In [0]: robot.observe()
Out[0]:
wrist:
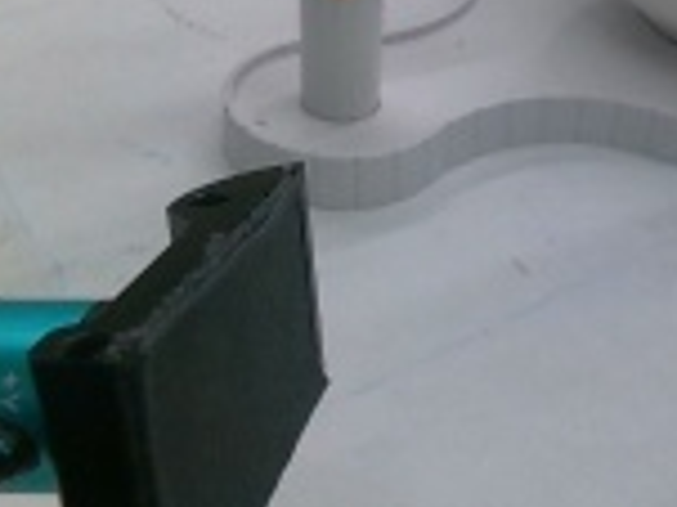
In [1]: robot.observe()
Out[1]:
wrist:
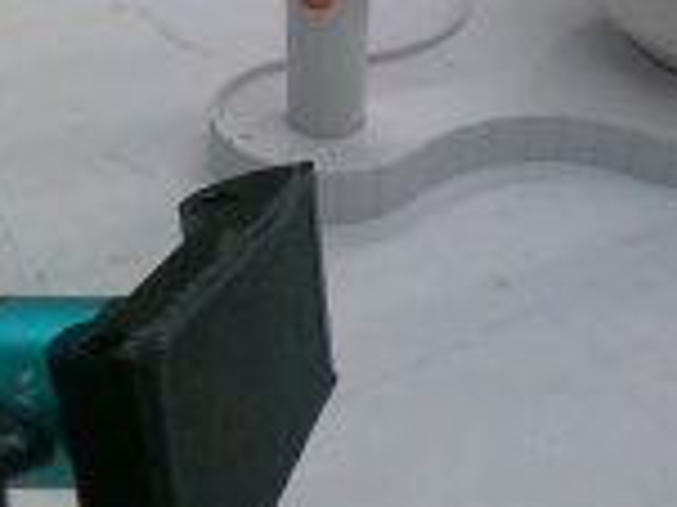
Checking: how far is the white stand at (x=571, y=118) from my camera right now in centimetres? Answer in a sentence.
In camera coordinates, the white stand at (x=571, y=118) has a depth of 26.8 cm.
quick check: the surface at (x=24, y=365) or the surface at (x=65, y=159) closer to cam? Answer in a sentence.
Looking at the surface at (x=24, y=365) and the surface at (x=65, y=159), what sits nearer the lens is the surface at (x=24, y=365).
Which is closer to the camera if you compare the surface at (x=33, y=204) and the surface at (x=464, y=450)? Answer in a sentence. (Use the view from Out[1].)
The surface at (x=33, y=204) and the surface at (x=464, y=450) differ in depth, and the closer of them is the surface at (x=464, y=450).
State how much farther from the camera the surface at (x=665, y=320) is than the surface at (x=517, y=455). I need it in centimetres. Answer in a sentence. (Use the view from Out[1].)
Taking the surface at (x=517, y=455) as the reference, the surface at (x=665, y=320) is farther away by 3.0 cm.
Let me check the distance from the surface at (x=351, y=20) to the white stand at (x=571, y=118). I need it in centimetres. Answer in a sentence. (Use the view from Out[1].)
The distance from the surface at (x=351, y=20) to the white stand at (x=571, y=118) is 7.0 cm.
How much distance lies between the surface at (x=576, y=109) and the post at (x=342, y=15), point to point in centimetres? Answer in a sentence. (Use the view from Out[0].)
The direct distance between the surface at (x=576, y=109) and the post at (x=342, y=15) works out to 7.2 cm.
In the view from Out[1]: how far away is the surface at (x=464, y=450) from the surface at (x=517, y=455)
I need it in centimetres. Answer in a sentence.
The real-world distance between the surface at (x=517, y=455) and the surface at (x=464, y=450) is approximately 1.1 cm.
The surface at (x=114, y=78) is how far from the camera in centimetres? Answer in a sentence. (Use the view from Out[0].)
From where the picture was taken, the surface at (x=114, y=78) is about 28.7 cm away.
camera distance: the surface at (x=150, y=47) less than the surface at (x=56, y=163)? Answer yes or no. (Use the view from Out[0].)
No
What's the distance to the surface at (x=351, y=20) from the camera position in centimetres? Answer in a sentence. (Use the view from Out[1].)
The surface at (x=351, y=20) is at a depth of 24.0 cm.
